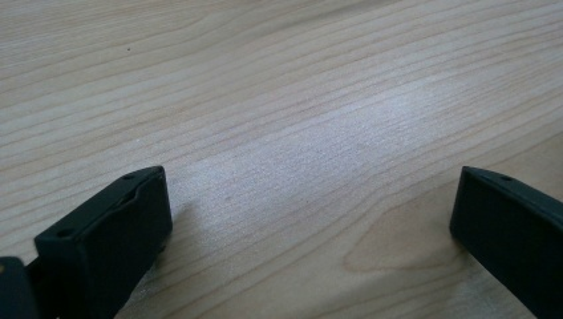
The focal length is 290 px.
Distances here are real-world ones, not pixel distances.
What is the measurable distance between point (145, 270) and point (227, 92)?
2.97 inches

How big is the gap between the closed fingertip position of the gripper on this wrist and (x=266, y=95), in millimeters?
39

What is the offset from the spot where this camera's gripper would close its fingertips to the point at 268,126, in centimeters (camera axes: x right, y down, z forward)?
(-1.5, -2.1, 0.2)

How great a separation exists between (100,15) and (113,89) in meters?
0.051

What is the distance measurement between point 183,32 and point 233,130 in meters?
0.062

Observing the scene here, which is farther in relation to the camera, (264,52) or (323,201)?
(264,52)

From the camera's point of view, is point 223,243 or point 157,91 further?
point 157,91

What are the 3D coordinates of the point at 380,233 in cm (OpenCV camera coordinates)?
(3.3, 2.5, 9.7)

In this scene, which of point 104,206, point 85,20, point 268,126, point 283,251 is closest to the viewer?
point 104,206

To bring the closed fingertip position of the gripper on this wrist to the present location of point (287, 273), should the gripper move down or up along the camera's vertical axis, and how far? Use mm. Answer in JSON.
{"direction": "down", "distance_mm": 28}

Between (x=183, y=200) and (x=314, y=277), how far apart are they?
5.1cm

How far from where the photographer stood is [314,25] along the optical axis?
5.53 inches

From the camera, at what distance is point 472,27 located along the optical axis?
14.0cm

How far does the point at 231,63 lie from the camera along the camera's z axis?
130 millimetres

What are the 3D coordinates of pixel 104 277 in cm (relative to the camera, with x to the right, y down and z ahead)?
(-3.8, 2.5, 6.1)

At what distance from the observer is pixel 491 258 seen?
0.074m

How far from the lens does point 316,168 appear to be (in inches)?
4.22

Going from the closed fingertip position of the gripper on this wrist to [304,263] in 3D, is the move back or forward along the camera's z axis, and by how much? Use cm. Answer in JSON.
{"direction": "back", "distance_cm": 2.1}

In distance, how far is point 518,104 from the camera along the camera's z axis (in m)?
0.120

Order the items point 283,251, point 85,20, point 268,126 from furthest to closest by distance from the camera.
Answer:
1. point 85,20
2. point 268,126
3. point 283,251

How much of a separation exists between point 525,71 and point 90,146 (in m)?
0.187

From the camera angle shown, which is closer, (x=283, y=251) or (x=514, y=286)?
(x=514, y=286)

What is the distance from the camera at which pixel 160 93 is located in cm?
12.2

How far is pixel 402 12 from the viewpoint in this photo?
145mm

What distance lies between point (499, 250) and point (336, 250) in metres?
0.044

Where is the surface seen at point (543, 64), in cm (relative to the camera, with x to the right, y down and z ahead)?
(11.8, -4.3, 13.0)

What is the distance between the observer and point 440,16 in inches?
5.65
